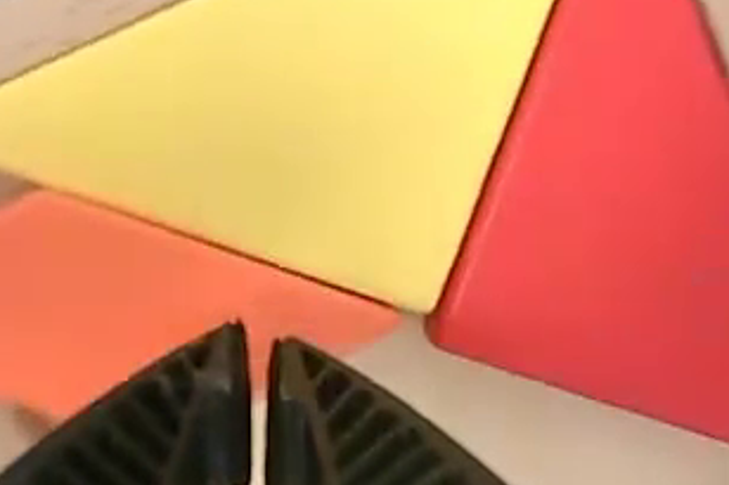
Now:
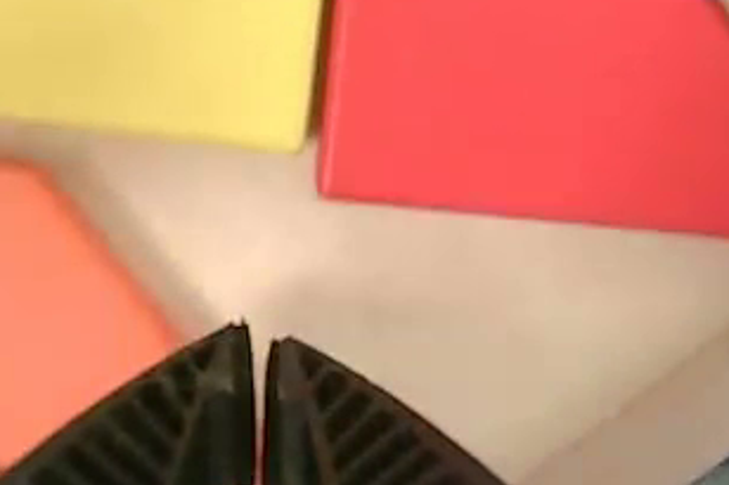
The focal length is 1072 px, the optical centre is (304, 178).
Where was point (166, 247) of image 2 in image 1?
hidden
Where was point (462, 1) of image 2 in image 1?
[596, 206]
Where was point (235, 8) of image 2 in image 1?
[409, 172]
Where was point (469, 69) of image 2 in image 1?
[588, 264]
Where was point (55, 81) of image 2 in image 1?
[241, 200]
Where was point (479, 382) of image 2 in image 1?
out of view
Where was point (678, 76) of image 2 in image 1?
out of view
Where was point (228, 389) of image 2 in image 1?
on the gripper
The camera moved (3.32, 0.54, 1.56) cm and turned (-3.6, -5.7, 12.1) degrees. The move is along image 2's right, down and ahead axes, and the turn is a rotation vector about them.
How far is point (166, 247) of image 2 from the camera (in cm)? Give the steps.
Match in image 1: hidden, so can't triangulate
Estimated depth ≈ 13.1 cm
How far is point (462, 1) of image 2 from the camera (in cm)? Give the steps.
Match in image 1: (596, 206)
Lens distortion: small
Without the rotation = (596, 206) rotated by (3.6, 5.7, -12.1) degrees = (706, 63)
Shift in x = 706 − 462 = 244 px
Pixels from centre = 706 − 304 = 402 px
Depth = (focal length × move right − pixels from centre × move ahead) ÷ shift = (1072 × 3.32 − 402 × 1.56) ÷ 244 = (3559.04 − 627.12) ÷ 244 = 2931.92 ÷ 244 = 12.0 cm
